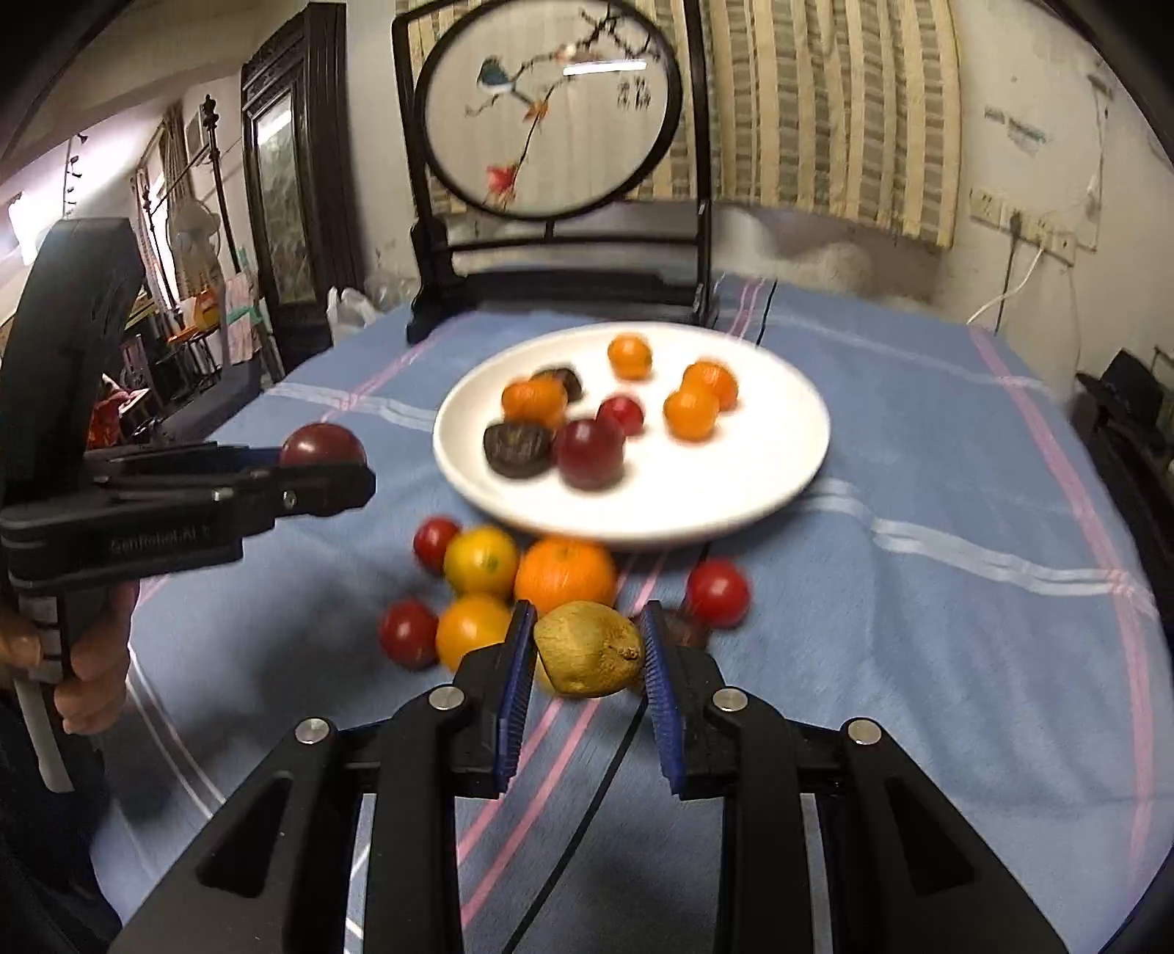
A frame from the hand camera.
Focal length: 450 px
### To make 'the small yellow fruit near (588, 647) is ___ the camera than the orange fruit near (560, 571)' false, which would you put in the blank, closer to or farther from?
farther from

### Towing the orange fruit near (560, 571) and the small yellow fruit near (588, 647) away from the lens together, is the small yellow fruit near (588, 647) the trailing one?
yes

